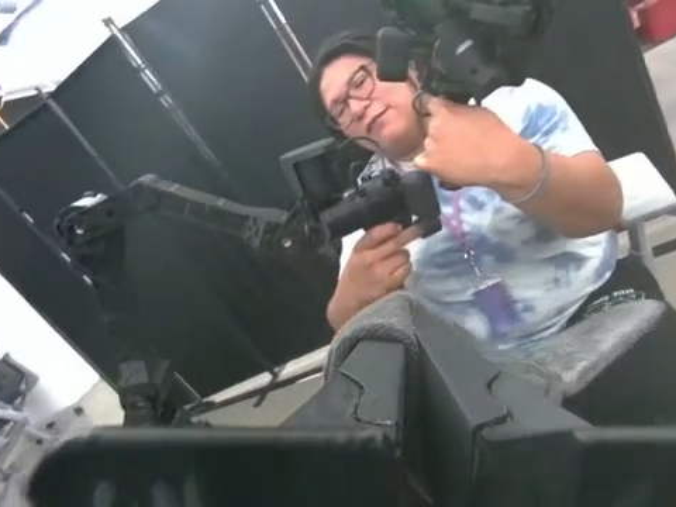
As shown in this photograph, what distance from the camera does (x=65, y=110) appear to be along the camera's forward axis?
1.99 m

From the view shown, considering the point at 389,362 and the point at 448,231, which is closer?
the point at 389,362

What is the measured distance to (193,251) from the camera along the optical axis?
219.8cm

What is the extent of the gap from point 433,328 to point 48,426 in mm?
4462

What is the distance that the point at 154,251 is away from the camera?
2251 millimetres

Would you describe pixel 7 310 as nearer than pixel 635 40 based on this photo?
No

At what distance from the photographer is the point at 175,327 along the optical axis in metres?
2.49

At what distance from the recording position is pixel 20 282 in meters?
2.63

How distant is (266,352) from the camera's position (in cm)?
246.4

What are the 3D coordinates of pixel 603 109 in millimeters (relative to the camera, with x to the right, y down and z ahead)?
(937, -509, 1545)

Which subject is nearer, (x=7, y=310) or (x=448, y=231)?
(x=448, y=231)

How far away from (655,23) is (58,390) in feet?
15.31

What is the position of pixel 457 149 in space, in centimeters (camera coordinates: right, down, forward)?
(12.0, -10.4, 45.1)

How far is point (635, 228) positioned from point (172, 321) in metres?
2.23

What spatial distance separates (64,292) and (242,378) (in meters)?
1.08

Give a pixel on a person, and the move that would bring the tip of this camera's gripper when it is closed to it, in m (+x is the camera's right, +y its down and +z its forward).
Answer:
[476, 211], offset (0.214, -0.089, 0.635)

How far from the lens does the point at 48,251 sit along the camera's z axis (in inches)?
95.83

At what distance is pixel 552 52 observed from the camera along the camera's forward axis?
1.50 metres
